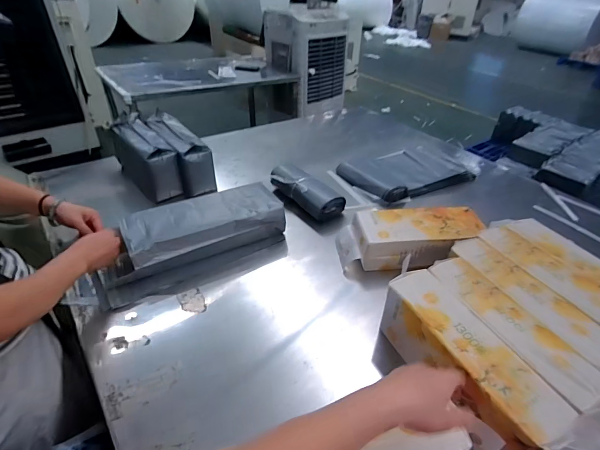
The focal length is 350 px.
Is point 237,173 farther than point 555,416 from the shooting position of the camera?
Yes

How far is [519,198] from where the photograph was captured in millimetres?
1117

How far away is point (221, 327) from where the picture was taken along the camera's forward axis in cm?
68.1

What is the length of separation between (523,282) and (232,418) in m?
0.559

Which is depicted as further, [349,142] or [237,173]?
[349,142]

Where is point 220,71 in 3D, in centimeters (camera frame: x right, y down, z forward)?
(-52.1, -103.5, 248.1)

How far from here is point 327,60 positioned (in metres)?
2.718

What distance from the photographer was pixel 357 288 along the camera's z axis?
790 mm

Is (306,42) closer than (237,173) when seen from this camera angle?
No

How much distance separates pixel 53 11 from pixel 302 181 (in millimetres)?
1785

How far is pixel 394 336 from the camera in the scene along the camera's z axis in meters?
0.637

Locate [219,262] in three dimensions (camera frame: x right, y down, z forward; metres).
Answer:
(-0.186, 0.089, 0.852)

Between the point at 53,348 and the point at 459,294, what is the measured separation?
0.775 meters

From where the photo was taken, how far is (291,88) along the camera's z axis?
267.2 cm

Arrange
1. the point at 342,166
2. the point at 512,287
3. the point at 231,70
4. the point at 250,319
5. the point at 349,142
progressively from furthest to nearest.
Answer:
the point at 231,70
the point at 349,142
the point at 342,166
the point at 250,319
the point at 512,287

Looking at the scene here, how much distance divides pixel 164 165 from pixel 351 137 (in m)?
0.801

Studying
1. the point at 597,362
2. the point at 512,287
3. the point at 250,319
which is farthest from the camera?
the point at 250,319

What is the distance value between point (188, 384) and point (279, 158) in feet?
2.849

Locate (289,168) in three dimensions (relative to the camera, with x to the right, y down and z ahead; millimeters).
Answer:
(-26, -172, 1086)

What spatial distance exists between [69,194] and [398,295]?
102.8cm

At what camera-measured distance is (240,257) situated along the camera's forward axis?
87.1cm

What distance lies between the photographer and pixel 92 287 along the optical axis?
0.779 m

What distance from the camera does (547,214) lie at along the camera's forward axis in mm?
1038
